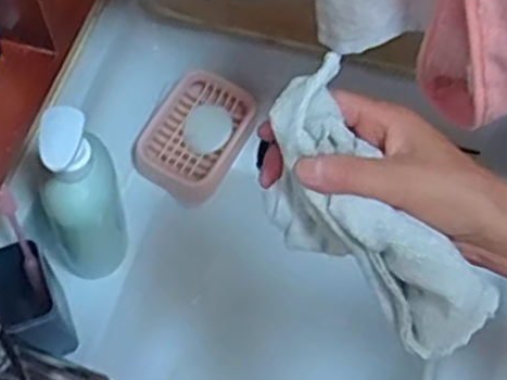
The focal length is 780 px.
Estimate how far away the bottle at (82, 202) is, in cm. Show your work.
Edge pixels: (59, 105), (99, 278)
Physical span ≈ 15.1 cm
Apparent span = √((99 − 59)² + (278 − 105)²) = 178 px
Distance = focal length × physical span ÷ apparent span = 780 × 15.1 ÷ 178 = 66.2 cm
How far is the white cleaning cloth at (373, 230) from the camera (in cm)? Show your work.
Edge pixels: (276, 98), (455, 350)
Physical span ≈ 17.1 cm
Apparent span = √((455 − 276)² + (350 − 98)²) = 309 px
Distance = focal length × physical span ÷ apparent span = 780 × 17.1 ÷ 309 = 43.2 cm
